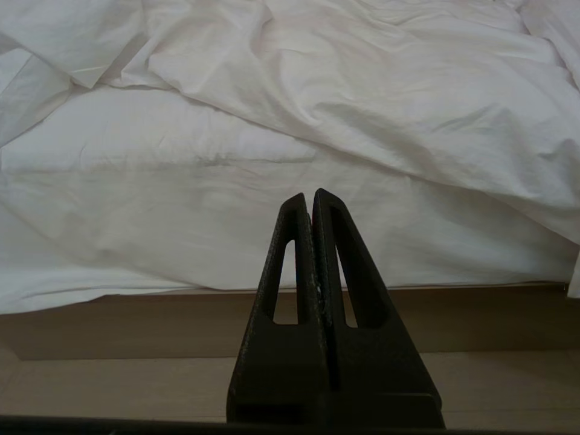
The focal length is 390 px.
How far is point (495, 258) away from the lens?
56.6 centimetres

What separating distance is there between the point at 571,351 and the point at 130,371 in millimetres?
937

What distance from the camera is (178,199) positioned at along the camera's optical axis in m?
0.52

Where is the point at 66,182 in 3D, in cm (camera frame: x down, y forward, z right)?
(-4.6, 50.6, -29.4)

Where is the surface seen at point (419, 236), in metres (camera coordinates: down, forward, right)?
(0.026, 0.547, 0.177)

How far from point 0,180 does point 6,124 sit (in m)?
0.08

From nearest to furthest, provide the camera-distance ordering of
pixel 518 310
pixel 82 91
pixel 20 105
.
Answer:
1. pixel 20 105
2. pixel 82 91
3. pixel 518 310

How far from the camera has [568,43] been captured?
1.679 feet

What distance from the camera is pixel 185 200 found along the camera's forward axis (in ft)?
1.72

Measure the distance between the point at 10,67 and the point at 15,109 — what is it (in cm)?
5.0

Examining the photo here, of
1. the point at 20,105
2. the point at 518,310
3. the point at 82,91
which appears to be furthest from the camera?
the point at 518,310

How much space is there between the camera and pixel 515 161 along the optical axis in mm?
459

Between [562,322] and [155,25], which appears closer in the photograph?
[155,25]

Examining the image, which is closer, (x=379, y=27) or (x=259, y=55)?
(x=259, y=55)

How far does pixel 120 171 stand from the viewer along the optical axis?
19.74 inches

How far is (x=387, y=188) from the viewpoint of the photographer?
51.6 centimetres

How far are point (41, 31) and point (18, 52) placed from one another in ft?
0.13

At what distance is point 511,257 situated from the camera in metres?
0.57

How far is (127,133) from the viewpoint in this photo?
502 millimetres

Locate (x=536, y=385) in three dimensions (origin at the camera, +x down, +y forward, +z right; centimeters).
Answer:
(34.0, 80.3, 49.8)

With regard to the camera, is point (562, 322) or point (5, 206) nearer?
point (5, 206)

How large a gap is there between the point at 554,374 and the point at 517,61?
2.168 ft

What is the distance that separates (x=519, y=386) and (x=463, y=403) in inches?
4.93
